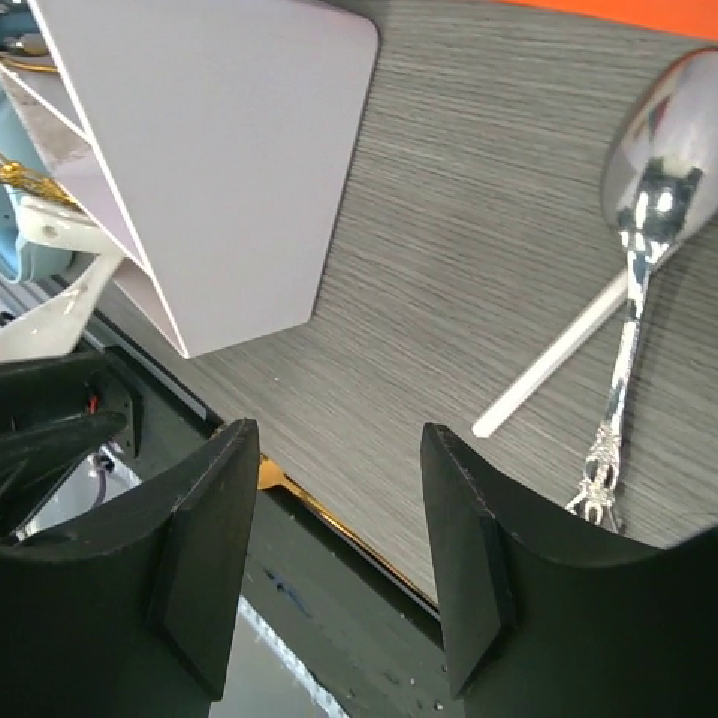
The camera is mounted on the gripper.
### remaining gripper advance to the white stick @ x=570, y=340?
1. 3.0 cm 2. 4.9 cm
2

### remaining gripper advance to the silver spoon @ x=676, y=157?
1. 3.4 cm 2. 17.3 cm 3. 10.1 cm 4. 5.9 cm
4

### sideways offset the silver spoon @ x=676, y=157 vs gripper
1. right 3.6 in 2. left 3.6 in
1

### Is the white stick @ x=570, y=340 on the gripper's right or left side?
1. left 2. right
2

